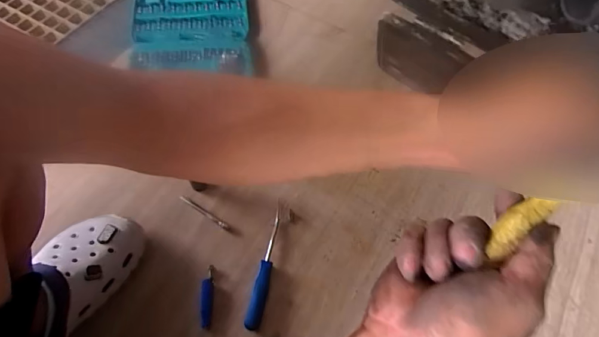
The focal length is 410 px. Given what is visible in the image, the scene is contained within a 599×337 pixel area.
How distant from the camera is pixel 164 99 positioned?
27.8 cm

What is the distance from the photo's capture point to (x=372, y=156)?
291 mm

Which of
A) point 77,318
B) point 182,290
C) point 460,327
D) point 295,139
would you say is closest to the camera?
point 460,327

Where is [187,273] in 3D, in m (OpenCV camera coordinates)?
(-0.171, 0.160, 0.618)

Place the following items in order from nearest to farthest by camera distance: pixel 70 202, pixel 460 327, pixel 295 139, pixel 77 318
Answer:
pixel 460 327
pixel 295 139
pixel 77 318
pixel 70 202

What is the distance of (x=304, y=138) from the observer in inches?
11.29

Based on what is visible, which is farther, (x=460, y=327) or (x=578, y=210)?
(x=578, y=210)

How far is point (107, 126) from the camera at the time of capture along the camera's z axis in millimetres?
269

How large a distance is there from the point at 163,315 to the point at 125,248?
0.112 metres

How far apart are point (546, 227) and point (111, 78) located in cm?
29.9

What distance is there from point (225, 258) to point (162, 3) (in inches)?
23.57

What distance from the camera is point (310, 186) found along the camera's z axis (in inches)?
28.14

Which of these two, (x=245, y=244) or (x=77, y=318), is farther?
(x=245, y=244)

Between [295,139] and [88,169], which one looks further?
[88,169]

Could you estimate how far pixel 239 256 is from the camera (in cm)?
63.1

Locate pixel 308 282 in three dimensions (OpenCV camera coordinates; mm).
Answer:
(13, 172, 614)

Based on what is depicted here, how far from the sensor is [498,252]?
25.9 centimetres

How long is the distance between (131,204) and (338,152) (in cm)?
50.1

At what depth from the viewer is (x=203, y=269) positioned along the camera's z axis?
0.617 meters

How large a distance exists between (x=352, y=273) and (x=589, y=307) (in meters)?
0.371

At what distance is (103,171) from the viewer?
0.696m

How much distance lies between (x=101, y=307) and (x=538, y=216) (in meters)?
0.576

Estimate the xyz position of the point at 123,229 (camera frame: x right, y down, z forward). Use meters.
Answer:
(-0.257, 0.090, 0.593)
